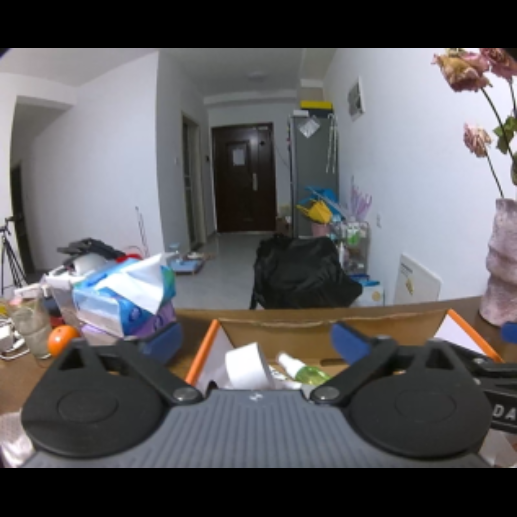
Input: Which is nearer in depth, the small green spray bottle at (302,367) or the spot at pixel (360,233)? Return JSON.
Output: {"estimate": "small green spray bottle at (302,367)"}
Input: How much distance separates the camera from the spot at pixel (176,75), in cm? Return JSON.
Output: {"estimate_cm": 239}
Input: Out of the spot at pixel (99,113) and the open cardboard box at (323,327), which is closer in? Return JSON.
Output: {"estimate": "open cardboard box at (323,327)"}
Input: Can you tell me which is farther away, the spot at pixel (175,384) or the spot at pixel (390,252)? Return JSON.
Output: {"estimate": "spot at pixel (390,252)"}
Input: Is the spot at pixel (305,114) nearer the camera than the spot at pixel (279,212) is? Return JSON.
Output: {"estimate": true}
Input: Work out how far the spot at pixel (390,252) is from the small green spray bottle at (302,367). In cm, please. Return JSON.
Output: {"estimate_cm": 141}
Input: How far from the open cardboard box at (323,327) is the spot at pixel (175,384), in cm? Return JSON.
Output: {"estimate_cm": 25}
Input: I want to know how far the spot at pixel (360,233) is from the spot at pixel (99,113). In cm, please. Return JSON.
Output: {"estimate_cm": 313}
